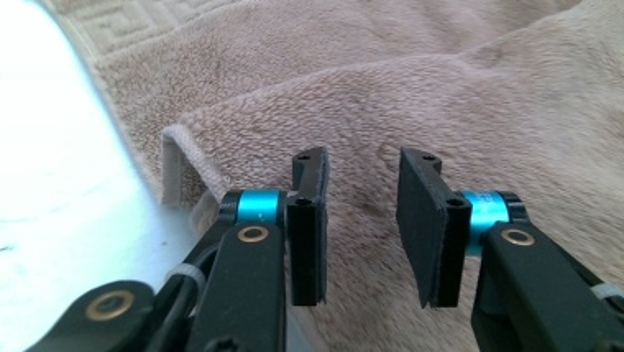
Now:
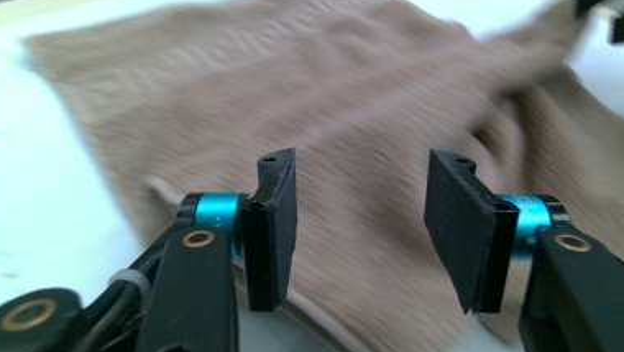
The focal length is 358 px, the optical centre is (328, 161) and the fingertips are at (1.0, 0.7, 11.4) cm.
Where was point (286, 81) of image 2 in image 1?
[332, 17]
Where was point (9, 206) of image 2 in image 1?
[9, 162]
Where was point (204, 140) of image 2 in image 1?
[234, 86]
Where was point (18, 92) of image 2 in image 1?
[18, 26]
